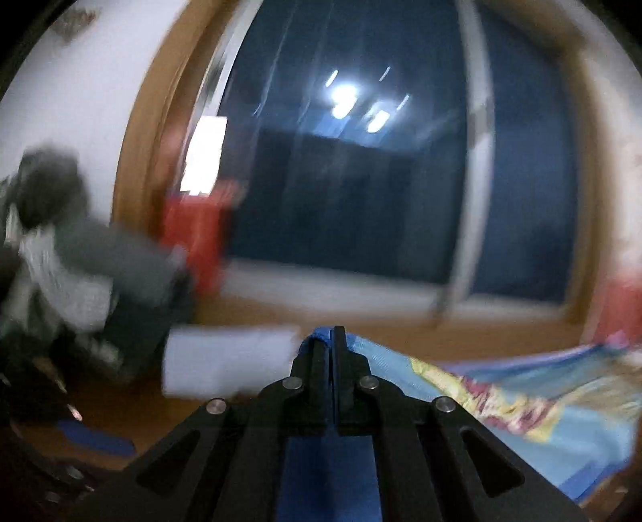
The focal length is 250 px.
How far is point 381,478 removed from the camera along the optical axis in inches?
1.63

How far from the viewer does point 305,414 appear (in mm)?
69

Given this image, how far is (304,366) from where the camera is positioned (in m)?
0.096

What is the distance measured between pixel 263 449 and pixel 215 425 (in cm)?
1.8

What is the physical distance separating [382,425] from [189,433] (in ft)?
0.180

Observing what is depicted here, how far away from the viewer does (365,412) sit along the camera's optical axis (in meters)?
0.070

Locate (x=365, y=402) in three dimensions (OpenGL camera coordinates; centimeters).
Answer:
(1.4, -4.4, -7.4)

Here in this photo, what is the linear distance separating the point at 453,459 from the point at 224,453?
61 millimetres

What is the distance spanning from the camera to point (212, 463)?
43 mm

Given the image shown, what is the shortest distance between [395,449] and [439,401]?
26mm

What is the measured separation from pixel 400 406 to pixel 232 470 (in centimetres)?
5.1

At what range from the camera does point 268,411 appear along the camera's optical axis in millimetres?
63

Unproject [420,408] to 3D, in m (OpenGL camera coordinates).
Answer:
(0.031, -0.045, -0.067)

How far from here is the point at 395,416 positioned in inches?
2.37

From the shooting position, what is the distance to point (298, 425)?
65 millimetres

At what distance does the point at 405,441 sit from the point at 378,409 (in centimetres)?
1.6

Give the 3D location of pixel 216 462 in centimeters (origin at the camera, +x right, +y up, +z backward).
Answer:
(-2.8, -5.0, -4.5)

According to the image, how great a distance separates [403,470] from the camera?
0.133 feet
